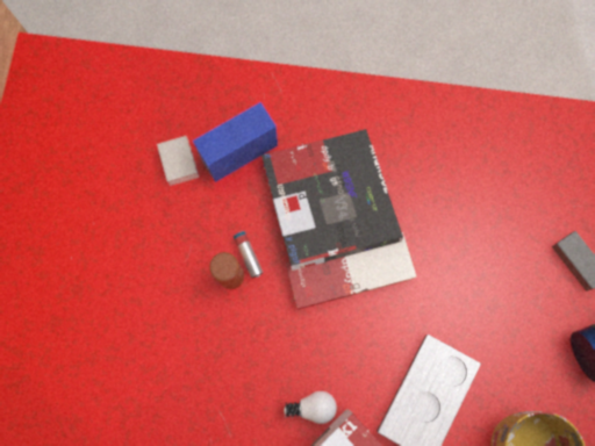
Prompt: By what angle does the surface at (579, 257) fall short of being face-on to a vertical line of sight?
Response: ~1°

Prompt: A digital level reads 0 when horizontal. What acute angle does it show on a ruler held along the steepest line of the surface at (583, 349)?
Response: ~90°

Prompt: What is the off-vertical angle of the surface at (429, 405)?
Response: ~90°

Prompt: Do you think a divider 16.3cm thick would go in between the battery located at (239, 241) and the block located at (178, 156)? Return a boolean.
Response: false

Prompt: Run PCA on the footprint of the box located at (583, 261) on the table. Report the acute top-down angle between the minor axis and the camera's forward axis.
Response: ~56°

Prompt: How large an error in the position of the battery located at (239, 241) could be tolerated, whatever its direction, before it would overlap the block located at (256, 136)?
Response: ~6.6cm

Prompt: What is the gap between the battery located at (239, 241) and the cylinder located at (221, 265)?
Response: ~0.5cm

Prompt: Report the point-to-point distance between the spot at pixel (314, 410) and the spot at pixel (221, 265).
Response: ~16.9cm

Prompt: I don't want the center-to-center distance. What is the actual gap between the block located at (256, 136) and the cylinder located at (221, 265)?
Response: ~9.3cm

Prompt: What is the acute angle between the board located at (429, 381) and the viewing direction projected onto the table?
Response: ~30°

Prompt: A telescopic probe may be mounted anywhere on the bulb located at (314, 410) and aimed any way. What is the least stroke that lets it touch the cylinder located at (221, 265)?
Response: ~12.7cm

